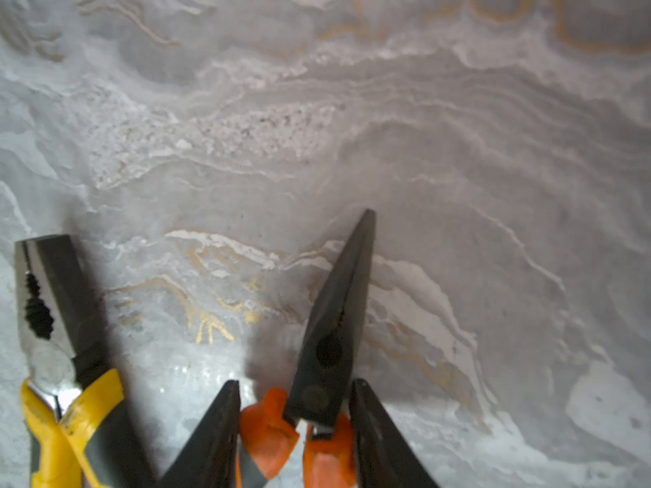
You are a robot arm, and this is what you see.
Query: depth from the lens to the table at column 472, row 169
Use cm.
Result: 8.4 cm
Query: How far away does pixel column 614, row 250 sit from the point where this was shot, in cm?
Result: 8.6 cm
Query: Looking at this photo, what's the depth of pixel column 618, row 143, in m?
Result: 0.081 m
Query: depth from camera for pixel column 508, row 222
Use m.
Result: 0.086 m
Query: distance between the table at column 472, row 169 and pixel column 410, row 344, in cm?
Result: 5.5 cm
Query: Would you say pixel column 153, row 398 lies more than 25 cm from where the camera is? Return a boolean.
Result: False
